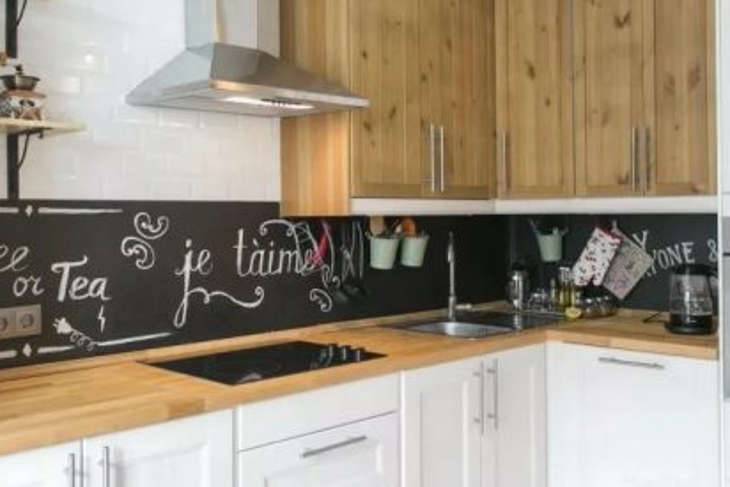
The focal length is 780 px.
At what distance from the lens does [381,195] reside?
2.76 m

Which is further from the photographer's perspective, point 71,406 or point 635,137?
point 635,137

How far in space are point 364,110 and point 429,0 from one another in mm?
568

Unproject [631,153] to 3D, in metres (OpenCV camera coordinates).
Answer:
(1.04, -0.35, 3.01)

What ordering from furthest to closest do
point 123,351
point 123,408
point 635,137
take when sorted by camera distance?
point 635,137 > point 123,351 > point 123,408

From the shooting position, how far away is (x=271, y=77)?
7.67ft

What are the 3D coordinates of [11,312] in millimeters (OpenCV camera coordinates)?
(-972, 189, 2209)

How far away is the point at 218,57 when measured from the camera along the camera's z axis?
7.62 feet

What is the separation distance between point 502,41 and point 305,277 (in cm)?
129

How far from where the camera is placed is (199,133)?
2.64 metres

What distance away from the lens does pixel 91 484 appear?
180cm

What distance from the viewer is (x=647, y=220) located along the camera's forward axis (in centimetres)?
335

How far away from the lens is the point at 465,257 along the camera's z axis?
3.58m

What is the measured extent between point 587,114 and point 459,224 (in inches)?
30.1

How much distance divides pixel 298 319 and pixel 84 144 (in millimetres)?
1004

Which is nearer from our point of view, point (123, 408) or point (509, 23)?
point (123, 408)

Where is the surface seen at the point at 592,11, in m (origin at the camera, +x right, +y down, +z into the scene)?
(0.93, -0.95, 3.13)

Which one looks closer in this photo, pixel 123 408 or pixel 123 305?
pixel 123 408

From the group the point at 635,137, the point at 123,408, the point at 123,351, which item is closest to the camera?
the point at 123,408

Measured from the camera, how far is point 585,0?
10.3 feet

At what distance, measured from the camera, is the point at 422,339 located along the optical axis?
277cm

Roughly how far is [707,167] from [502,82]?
903mm

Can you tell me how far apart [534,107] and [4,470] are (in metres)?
2.38
